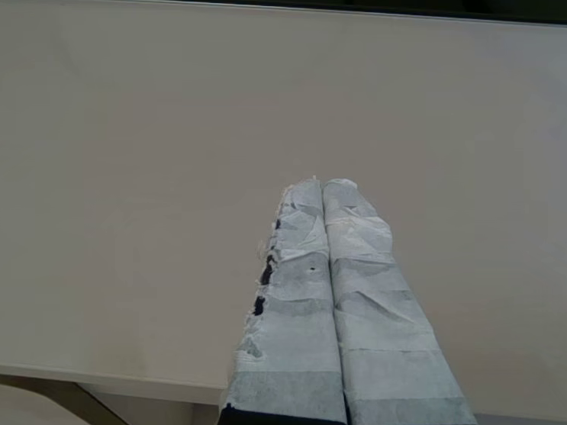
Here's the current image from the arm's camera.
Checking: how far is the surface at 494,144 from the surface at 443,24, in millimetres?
117 millimetres
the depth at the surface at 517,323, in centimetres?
23.8 centimetres
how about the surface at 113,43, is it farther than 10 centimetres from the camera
yep
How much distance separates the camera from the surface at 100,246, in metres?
0.261 metres
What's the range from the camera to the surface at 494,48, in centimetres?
35.1 centimetres
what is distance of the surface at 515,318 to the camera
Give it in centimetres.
24.0 centimetres
